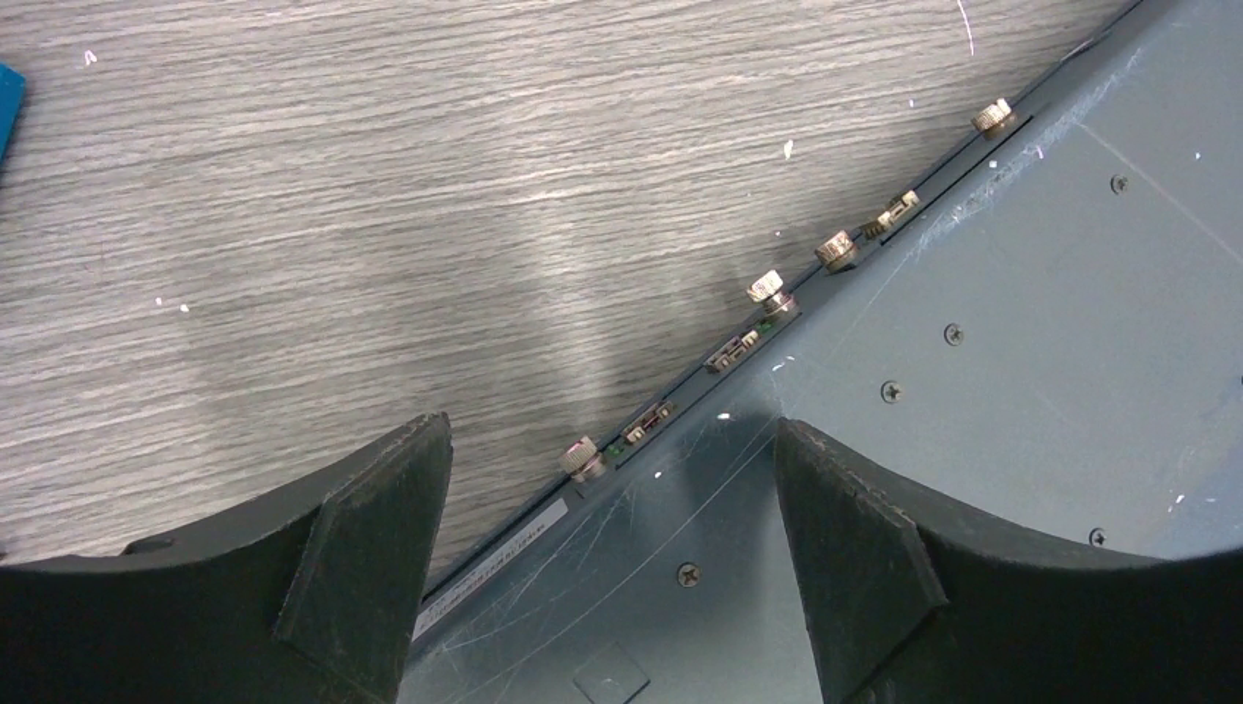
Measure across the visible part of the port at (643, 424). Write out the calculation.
Actual size ≈ 1.5 cm
Edge pixels: (626, 440), (668, 403)
Size in pixels = √((668 − 626)² + (440 − 403)²) = 56 px
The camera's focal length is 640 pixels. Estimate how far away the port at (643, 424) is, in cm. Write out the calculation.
Depth = focal length × actual size ÷ size in pixels = 640 × 1.5 ÷ 56 = 17.1 cm
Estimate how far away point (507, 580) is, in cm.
14.4
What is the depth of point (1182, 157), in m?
0.18
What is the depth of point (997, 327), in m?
0.17
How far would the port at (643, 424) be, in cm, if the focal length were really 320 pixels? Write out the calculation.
Depth = focal length × actual size ÷ size in pixels = 320 × 1.5 ÷ 56 = 8.6 cm
